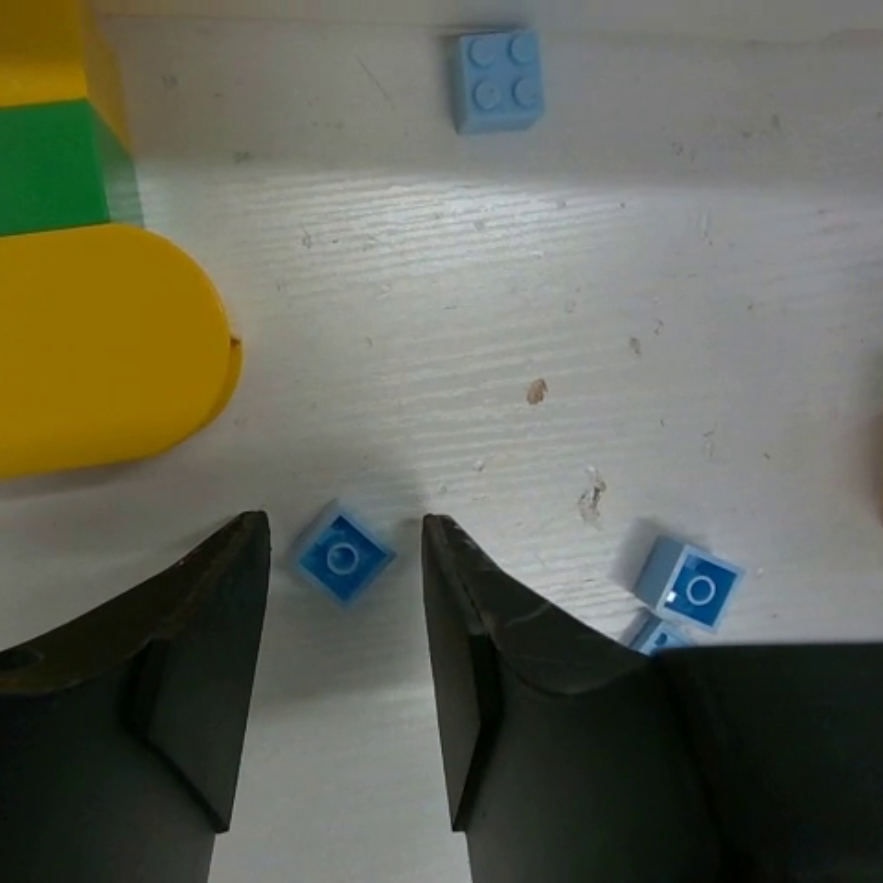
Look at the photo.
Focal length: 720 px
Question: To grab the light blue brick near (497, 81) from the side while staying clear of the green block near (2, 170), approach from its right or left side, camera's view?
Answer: right

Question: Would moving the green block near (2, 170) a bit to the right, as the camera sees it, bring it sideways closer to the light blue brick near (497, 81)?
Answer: yes

